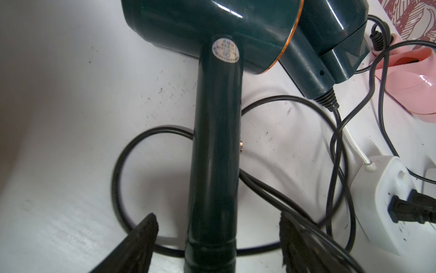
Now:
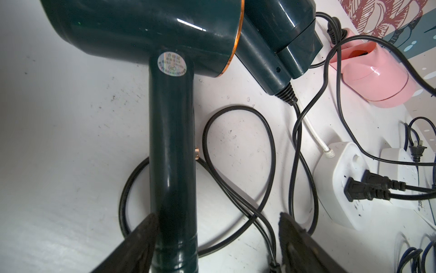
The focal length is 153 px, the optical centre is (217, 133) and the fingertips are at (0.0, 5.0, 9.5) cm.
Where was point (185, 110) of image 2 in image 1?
[234, 97]
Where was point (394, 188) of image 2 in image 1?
out of view
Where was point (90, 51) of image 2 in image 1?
[149, 37]
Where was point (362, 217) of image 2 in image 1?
[407, 242]
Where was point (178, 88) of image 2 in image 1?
[229, 75]
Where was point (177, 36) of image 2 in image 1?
[235, 23]
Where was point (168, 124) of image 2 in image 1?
[216, 110]
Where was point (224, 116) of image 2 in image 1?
[261, 116]
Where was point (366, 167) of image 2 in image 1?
[412, 186]
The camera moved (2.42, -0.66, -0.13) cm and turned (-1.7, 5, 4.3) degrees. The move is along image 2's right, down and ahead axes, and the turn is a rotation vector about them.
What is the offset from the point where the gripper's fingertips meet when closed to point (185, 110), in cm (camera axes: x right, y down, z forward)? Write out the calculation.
In image 1: (234, 97)
Lens distortion: small
Corrected for the turn = (234, 97) rotated by (1.7, -5, -4.3) degrees = (218, 92)
Disparity in x = 218 - 185 = 33 px
Pixels from centre = 218 - 217 = 1 px
Depth = (focal length · move right - pixels from centre · move ahead) / disparity = (153 · 2.42 - 1 · (-0.13)) / 33 = (370.26 - (-0.13)) / 33 = 370.39 / 33 = 11.2 cm
Right of the camera = (x - centre x) · depth / focal length = (185 - 217) · 11.2 / 153 = -2.3 cm
Down from the camera = (y - centre y) · depth / focal length = (110 - 133) · 11.2 / 153 = -1.7 cm
From the fingertips = (right, down, depth) - fingertips = (-2.3, -1.7, 11.2) - (0.0, 5.0, 9.5) = (-2.3, -6.7, 1.7) cm
Between the fingers? no
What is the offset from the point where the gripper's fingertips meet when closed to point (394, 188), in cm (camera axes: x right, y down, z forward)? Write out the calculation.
In image 1: out of view, so can't triangulate
Depth ≈ 20.5 cm
Right of the camera ≈ 23.8 cm
Down from the camera ≈ 6.9 cm
From the fingertips = (right, down, depth) - fingertips = (23.8, 6.9, 20.5) - (0.0, 5.0, 9.5) = (23.8, 1.9, 11.0) cm
Between the fingers? no
